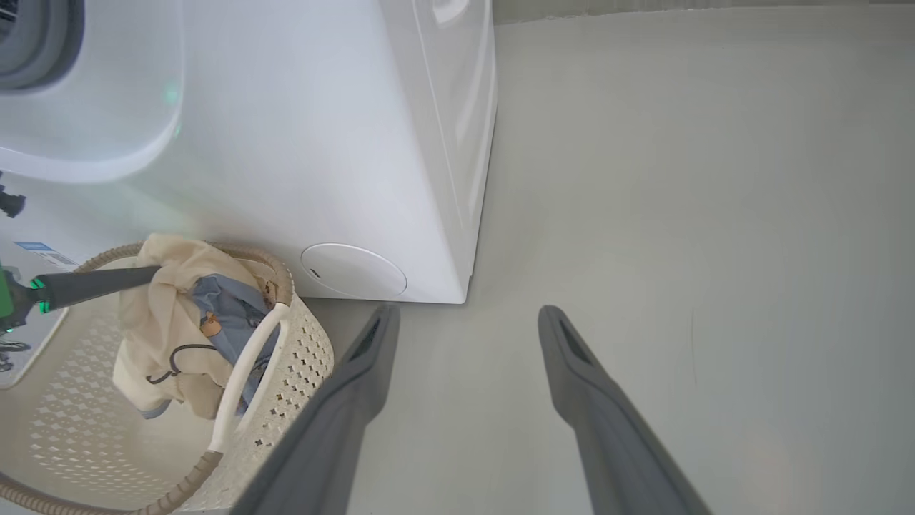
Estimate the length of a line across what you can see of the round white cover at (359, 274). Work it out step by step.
Actual size: about 10.7 cm
Endpoints: (300, 255), (404, 290)
Apparent size = sqrt((404 - 300)^2 + (290 - 255)^2) = 110 px
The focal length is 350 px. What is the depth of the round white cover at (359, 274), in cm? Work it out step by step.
Distance from the camera = focal length * actual size / apparent size = 350 * 10.7 / 110 = 34.0 cm
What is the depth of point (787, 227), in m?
0.391
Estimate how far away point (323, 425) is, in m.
0.060
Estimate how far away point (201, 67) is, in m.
0.184
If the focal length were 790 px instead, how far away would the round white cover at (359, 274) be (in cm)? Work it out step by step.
Distance from the camera = focal length * actual size / apparent size = 790 * 10.7 / 110 = 76.8 cm
